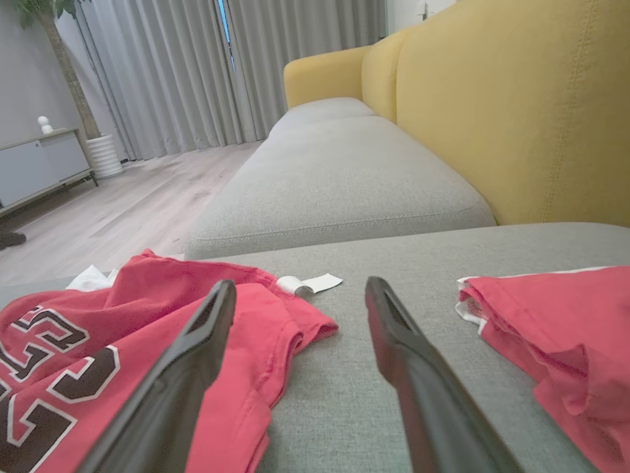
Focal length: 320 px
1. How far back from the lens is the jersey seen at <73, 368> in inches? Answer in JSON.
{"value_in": 7.7}
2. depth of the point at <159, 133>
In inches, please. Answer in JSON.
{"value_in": 139.8}
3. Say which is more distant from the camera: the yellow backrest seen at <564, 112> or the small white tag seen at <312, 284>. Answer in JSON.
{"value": "yellow backrest"}
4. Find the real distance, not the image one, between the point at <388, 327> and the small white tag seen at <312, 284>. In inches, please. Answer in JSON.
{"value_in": 8.7}
